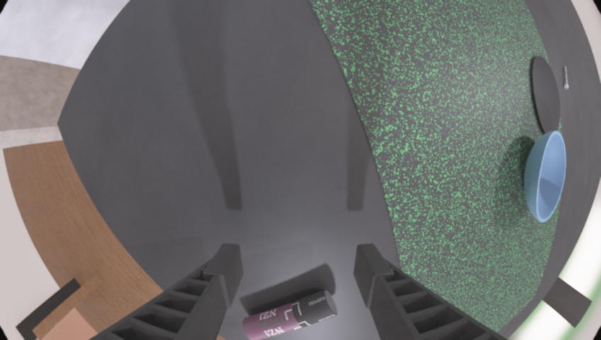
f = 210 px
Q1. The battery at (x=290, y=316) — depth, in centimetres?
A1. approximately 11.8 centimetres

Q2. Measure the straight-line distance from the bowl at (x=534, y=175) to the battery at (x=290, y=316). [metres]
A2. approximately 0.224 metres

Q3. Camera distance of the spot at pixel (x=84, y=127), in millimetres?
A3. approximately 111 millimetres

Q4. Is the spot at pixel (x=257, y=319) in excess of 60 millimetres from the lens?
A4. yep

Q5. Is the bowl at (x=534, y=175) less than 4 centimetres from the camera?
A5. nope

